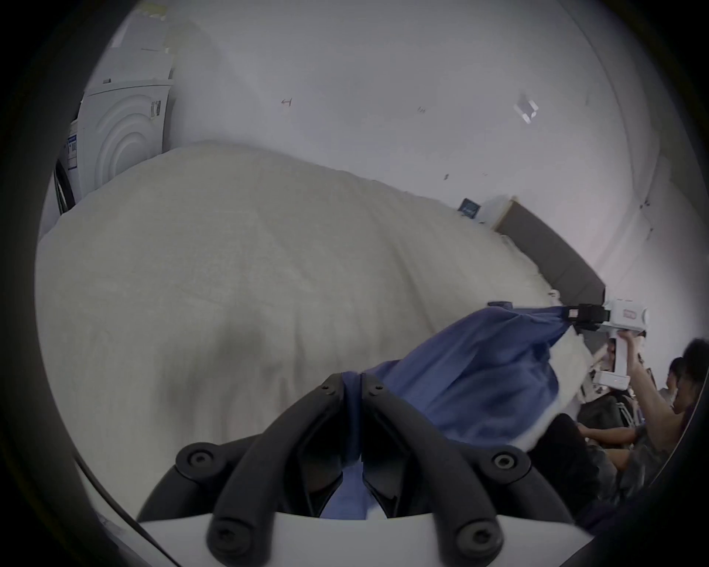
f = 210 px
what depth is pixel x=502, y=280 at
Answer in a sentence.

From the look of it, pixel x=502, y=280 is 24.9 in from the camera.

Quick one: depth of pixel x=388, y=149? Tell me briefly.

Measured from the camera, pixel x=388, y=149 is 37.6 in away.

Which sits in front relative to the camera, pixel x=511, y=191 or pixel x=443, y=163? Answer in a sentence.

Of pixel x=511, y=191 and pixel x=443, y=163, nearest the camera position is pixel x=443, y=163.

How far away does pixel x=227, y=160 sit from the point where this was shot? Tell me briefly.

The camera sees pixel x=227, y=160 at a depth of 21.5 in.

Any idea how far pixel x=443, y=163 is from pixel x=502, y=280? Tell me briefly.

distance from pixel x=443, y=163 to pixel x=502, y=280 is roughly 32.1 in

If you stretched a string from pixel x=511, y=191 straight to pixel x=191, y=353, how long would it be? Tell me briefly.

Pixel x=511, y=191 and pixel x=191, y=353 sit about 74.3 in from each other.

